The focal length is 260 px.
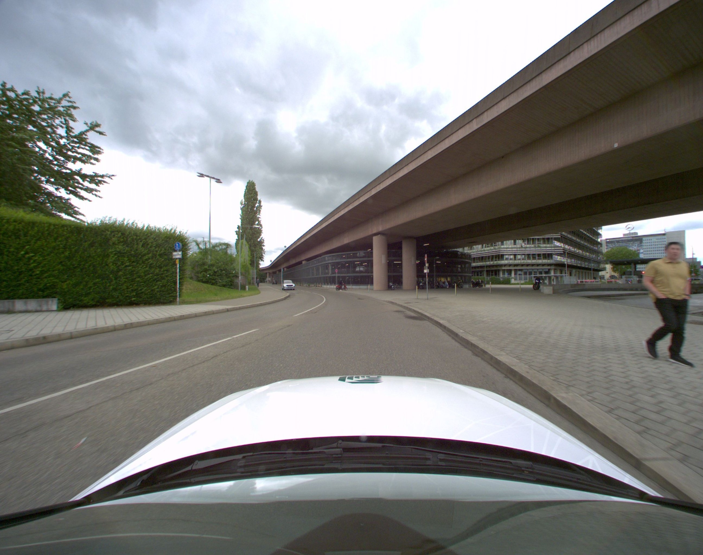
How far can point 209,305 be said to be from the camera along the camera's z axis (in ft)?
45.9

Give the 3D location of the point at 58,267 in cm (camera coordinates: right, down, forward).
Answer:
(-1217, -36, 1075)

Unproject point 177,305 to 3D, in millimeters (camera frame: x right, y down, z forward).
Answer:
(-9451, 1543, 13878)

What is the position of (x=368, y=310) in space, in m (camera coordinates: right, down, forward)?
(0.61, 1.65, 12.60)

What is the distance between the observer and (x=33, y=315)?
9561 millimetres

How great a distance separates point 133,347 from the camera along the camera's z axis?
5.85 meters

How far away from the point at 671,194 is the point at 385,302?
25256 millimetres

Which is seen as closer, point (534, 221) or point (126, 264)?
point (126, 264)

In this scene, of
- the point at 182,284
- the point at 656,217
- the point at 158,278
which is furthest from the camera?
the point at 656,217

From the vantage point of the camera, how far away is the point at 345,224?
41867 millimetres

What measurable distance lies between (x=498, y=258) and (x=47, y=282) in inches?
3277

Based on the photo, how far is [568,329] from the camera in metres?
6.53

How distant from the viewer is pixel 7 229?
9.85 metres

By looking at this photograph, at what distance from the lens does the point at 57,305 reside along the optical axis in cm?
1055

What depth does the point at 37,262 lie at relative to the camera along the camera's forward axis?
34.0 feet

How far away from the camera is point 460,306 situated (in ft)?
39.9

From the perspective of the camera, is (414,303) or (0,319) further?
(414,303)

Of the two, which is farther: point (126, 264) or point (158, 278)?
point (158, 278)

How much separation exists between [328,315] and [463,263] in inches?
1657

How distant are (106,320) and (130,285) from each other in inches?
188

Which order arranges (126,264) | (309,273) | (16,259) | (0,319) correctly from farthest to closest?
(309,273) > (126,264) > (16,259) > (0,319)

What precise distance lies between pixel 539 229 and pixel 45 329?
41450mm

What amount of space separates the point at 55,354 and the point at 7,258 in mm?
8378
